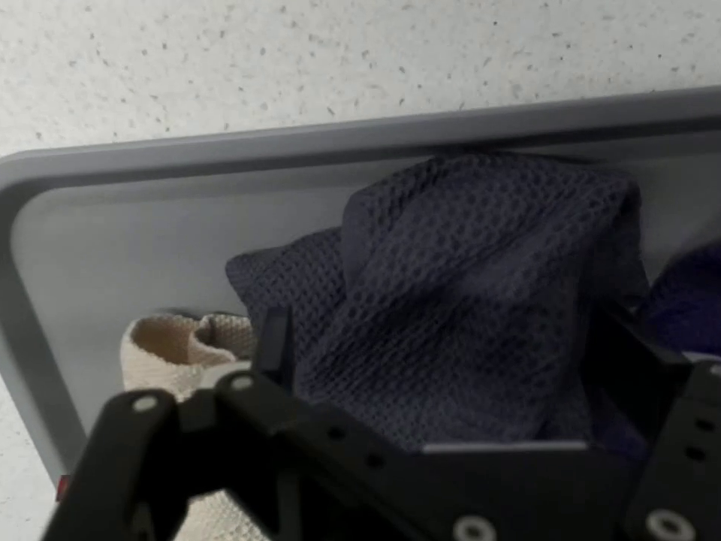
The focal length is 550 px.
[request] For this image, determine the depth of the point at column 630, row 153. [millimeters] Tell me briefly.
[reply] Approximately 227 millimeters.
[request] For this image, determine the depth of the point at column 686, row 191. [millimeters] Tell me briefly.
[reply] Approximately 236 millimeters.
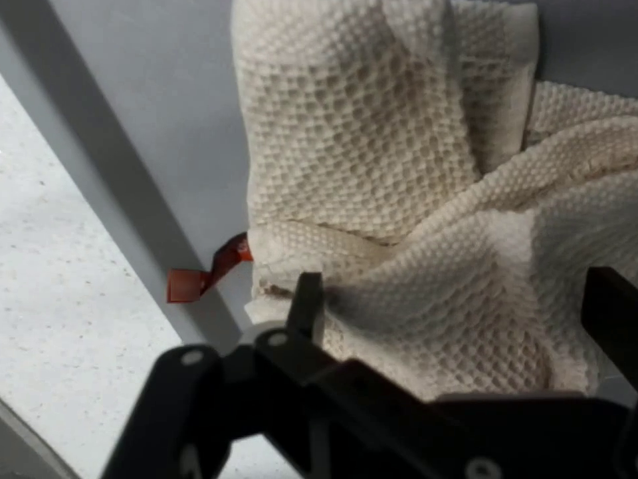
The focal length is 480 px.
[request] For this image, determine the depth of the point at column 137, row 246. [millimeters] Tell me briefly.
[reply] Approximately 204 millimeters.
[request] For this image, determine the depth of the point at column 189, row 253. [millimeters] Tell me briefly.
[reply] Approximately 217 millimeters.
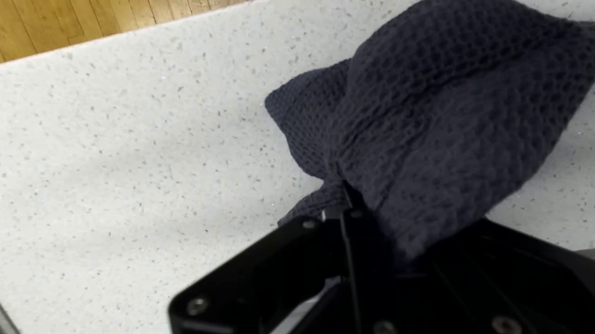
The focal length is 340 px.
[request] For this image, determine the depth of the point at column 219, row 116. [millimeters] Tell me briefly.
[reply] Approximately 226 millimeters.
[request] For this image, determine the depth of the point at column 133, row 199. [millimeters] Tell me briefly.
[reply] Approximately 254 millimeters.
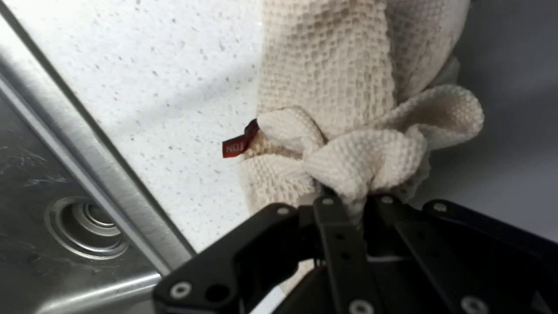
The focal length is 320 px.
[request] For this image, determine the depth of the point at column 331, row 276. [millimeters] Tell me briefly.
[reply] Approximately 80 millimeters.
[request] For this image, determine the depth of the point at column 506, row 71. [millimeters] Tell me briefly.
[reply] Approximately 192 millimeters.
